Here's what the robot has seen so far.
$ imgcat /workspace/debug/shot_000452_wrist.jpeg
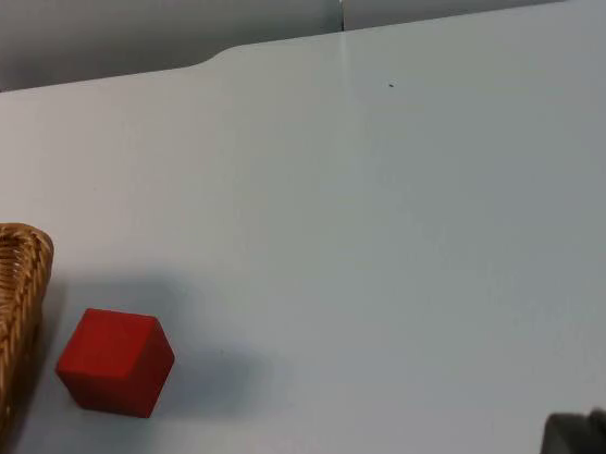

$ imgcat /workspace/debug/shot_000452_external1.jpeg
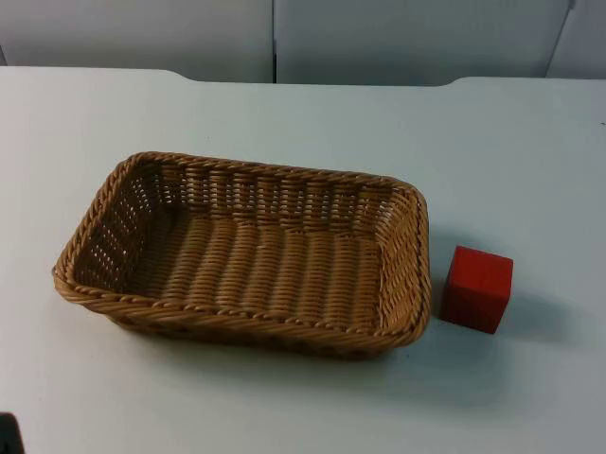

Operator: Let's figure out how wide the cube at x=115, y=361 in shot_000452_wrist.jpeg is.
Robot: 6.8 cm or so.
